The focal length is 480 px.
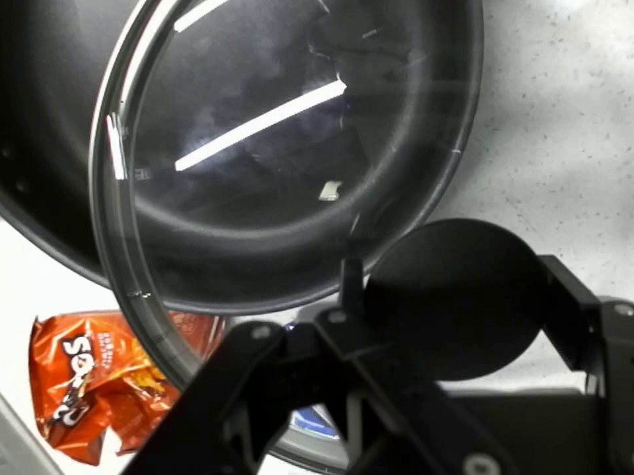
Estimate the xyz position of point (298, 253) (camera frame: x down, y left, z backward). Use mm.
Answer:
(10, 11, -310)

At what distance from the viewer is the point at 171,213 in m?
0.321

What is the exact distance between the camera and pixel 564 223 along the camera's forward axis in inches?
11.95

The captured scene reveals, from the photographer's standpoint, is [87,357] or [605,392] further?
[87,357]

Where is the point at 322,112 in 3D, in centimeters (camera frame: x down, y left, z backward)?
(-7.5, -0.4, -28.8)

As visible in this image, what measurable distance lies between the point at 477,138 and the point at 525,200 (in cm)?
5.3

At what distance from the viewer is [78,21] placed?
0.288m

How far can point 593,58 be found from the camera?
0.852 feet

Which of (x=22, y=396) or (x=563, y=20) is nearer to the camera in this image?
(x=563, y=20)

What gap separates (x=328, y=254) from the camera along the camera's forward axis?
300 mm

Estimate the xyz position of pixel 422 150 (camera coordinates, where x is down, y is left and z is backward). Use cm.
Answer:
(-5.2, -6.3, -28.1)

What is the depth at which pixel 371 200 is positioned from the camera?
29.9 centimetres

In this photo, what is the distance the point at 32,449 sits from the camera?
1.498 ft

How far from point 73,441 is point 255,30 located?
0.311 meters

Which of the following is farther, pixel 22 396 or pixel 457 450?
pixel 22 396

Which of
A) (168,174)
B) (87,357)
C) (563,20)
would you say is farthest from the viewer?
(87,357)

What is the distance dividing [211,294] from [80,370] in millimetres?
133

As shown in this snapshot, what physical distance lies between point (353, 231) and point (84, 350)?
215mm

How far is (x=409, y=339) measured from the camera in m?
0.148

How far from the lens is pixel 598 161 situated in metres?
0.283

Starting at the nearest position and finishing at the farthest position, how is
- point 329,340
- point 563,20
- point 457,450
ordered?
point 457,450
point 329,340
point 563,20

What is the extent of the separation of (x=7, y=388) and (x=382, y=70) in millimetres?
402

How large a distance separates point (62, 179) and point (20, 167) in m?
0.022
